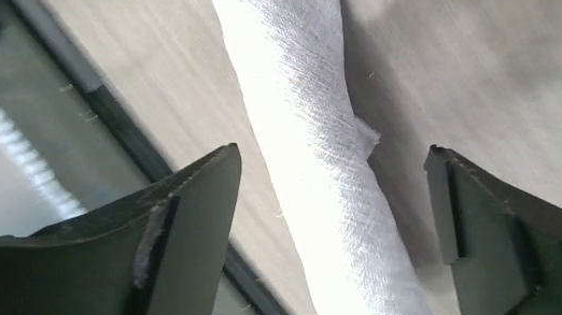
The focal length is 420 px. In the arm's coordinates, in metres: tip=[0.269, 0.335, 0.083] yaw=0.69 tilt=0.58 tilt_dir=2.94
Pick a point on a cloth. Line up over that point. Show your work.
Cloth: pixel (277, 5)
Going straight down, the gripper lands at: (390, 86)
Gap right in the picture ≈ -0.045 m
Gap up in the picture ≈ 0.041 m
Picture right, in the arm's axes = (cos(yaw), sin(yaw)) = (cos(0.69), sin(0.69)) = (0.771, 0.637)
Picture up, in the arm's axes = (-sin(yaw), cos(yaw)) = (-0.637, 0.771)
Move = gap right × picture right + gap up × picture up = -0.045 × (0.771, 0.637) + 0.041 × (-0.637, 0.771) = (-0.061, 0.003) m
Goal = tip + move = (0.269, 0.335) + (-0.061, 0.003) = (0.208, 0.338) m
Distance to move = √((-0.061)² + 0.003²) = 0.061 m
Lined up to begin with (within 0.02 m)? 0.061 ≥ 0.02, so no
